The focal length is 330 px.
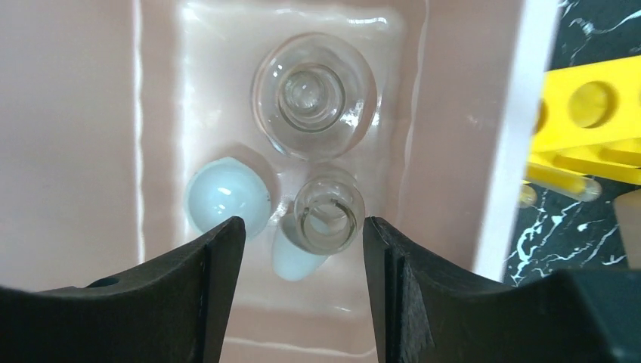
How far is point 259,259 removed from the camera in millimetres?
275

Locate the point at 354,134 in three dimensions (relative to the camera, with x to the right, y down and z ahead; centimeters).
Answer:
(2.1, -3.3, 21.1)

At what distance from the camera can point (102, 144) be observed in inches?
7.41

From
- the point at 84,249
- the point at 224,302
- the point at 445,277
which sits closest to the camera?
the point at 445,277

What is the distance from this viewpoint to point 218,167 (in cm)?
24.3

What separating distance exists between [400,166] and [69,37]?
199 millimetres

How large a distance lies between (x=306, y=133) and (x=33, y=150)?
0.432 ft

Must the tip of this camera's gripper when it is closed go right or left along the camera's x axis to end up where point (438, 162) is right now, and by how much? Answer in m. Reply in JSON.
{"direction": "right", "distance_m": 0.067}

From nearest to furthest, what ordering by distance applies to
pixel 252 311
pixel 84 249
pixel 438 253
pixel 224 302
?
pixel 224 302 < pixel 438 253 < pixel 84 249 < pixel 252 311

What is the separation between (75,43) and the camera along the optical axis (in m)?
0.162

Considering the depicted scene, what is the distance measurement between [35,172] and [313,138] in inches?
5.41

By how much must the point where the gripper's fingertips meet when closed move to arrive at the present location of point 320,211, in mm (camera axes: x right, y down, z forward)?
(8, -2, 41)

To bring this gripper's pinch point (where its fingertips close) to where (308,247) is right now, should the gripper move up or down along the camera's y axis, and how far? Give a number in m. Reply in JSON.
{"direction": "down", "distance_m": 0.020}

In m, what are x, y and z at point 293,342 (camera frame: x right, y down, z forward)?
(-0.021, 0.120, 0.250)

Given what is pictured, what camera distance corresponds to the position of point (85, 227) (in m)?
0.181

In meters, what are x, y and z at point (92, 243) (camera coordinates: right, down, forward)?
(-0.132, 0.034, 0.187)

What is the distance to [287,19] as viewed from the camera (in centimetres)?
23.7

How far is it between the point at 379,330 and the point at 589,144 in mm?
140

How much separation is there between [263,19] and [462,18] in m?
0.145

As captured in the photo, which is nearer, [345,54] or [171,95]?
[345,54]

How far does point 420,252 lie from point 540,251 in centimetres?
22.6

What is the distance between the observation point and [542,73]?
0.342 ft

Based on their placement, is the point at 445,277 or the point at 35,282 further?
the point at 35,282

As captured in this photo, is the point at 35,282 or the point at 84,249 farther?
the point at 84,249

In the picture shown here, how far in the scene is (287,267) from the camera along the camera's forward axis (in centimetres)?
24.1

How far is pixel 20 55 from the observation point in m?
0.137

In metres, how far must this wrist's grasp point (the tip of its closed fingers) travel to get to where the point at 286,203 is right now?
0.114
